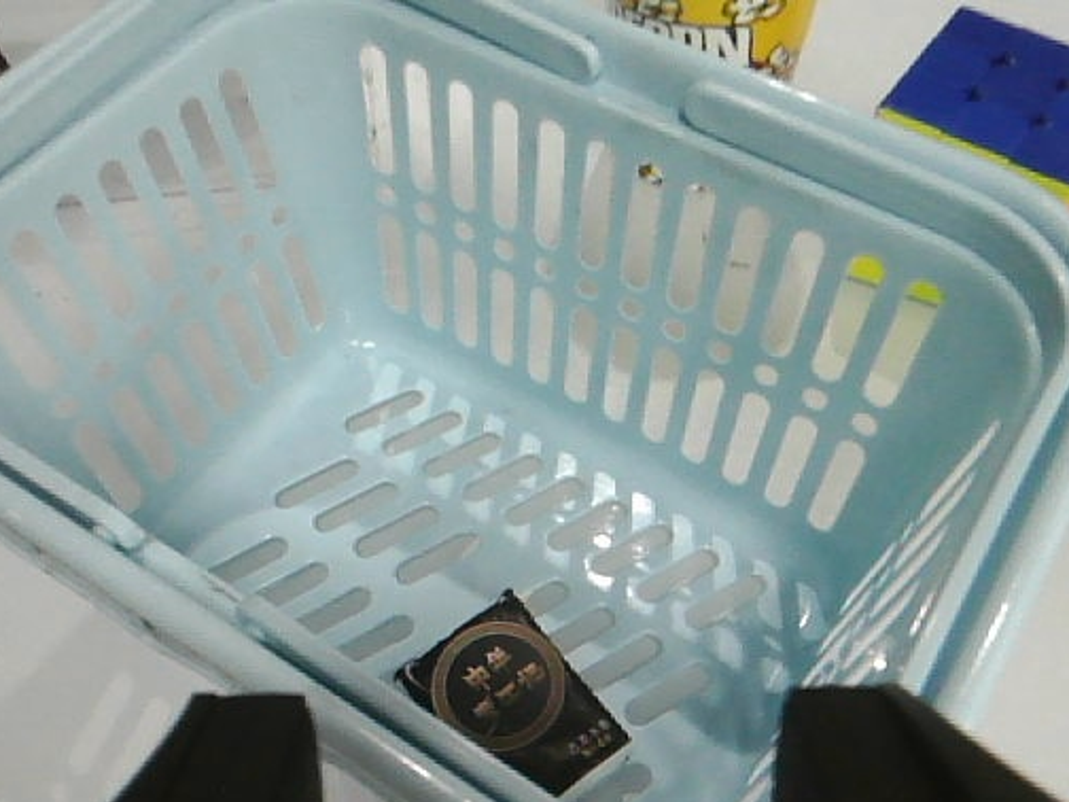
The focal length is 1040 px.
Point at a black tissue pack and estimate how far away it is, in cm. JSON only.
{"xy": [514, 688], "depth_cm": 37.1}
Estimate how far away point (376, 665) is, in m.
0.407
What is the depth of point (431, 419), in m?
0.471
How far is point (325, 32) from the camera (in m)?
0.369
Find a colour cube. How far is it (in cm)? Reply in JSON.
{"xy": [1008, 96], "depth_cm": 45.6}
